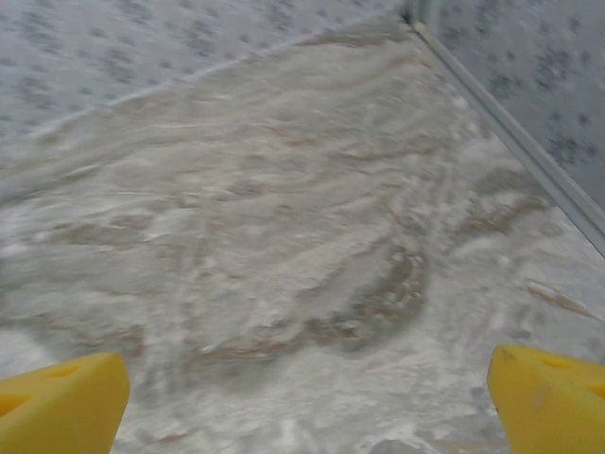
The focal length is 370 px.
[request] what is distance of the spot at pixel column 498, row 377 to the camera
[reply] Close to 91 millimetres.
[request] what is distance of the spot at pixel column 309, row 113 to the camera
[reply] Close to 437 millimetres.
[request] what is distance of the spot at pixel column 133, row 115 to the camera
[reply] Close to 486 millimetres.
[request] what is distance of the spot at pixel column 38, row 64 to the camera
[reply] Close to 463 millimetres.
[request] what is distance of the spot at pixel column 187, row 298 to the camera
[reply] Close to 333 millimetres.
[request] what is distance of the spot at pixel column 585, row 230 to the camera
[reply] Close to 314 millimetres.
